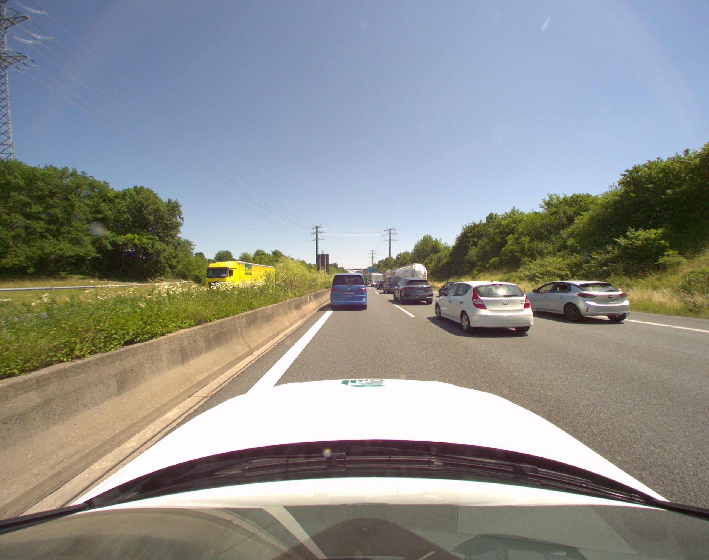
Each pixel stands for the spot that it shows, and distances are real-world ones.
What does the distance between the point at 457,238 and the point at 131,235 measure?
200ft

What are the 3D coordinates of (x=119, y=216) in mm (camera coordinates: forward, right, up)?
(46263, -41872, 10605)

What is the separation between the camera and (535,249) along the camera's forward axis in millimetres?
32079

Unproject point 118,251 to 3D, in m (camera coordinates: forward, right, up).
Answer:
(52.16, -47.48, 5.31)

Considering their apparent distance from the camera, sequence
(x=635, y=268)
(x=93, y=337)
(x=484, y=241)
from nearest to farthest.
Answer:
(x=93, y=337)
(x=635, y=268)
(x=484, y=241)

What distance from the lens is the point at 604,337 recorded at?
6804mm

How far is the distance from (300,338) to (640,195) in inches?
1153

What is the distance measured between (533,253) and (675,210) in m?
13.2

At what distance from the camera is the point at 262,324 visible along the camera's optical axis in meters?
6.90

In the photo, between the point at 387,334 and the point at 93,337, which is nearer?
the point at 93,337

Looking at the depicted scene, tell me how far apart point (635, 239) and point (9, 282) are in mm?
68835

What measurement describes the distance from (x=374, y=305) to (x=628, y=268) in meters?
18.8

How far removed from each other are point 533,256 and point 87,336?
124 feet

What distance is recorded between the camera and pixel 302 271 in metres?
13.0

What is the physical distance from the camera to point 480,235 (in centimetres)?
4963

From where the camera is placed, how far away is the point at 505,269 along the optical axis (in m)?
36.8

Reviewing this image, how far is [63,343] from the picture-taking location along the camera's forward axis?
239 cm

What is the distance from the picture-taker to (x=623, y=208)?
2267cm

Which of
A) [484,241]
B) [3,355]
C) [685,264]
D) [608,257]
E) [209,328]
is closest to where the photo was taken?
[3,355]

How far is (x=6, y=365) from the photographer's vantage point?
2.07 meters

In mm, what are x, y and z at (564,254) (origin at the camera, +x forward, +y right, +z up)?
(26961, 20854, 2390)

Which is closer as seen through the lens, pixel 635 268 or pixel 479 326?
pixel 479 326

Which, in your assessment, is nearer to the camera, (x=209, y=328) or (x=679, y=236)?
(x=209, y=328)
